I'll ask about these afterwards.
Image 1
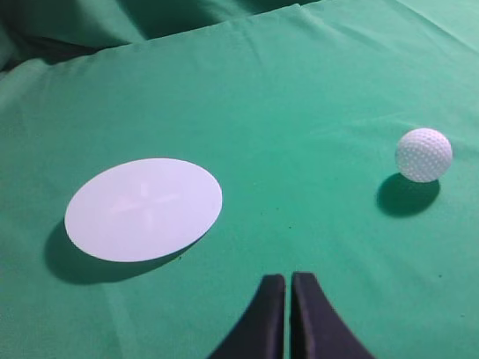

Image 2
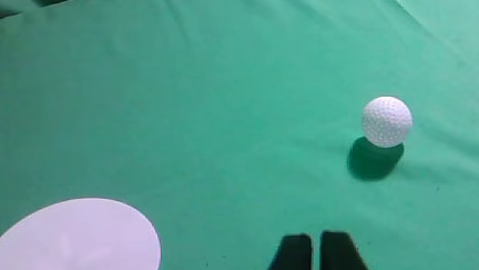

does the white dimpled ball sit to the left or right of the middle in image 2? right
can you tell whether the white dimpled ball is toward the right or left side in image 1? right
